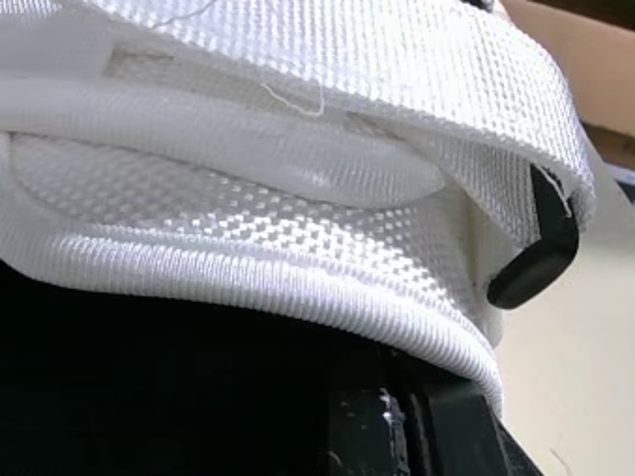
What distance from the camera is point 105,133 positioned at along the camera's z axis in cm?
7.6

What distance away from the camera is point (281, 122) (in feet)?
0.252

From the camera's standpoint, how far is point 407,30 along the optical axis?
0.270 ft

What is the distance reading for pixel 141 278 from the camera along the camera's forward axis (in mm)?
69

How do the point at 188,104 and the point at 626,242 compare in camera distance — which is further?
the point at 626,242

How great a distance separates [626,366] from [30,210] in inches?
5.26

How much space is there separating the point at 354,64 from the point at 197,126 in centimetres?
1.7

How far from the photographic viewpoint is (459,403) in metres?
0.072

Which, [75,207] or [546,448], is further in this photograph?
[546,448]

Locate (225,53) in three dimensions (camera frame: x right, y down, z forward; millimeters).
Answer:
(-9, -17, 71)

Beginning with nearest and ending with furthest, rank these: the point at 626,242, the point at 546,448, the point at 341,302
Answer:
the point at 341,302 → the point at 546,448 → the point at 626,242

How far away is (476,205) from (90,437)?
0.177 feet

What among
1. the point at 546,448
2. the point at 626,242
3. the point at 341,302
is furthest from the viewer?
the point at 626,242

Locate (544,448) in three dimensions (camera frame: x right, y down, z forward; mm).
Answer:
(42, 39, 131)

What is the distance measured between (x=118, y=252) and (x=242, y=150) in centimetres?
1.6

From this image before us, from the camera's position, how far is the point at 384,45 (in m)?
0.079

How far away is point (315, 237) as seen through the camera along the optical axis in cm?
7.5

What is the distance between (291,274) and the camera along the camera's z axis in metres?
0.071

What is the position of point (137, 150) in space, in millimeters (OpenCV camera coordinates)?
(-18, -9, 76)

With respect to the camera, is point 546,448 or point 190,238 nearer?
point 190,238

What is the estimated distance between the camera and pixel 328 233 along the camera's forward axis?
76mm

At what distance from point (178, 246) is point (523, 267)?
42 mm
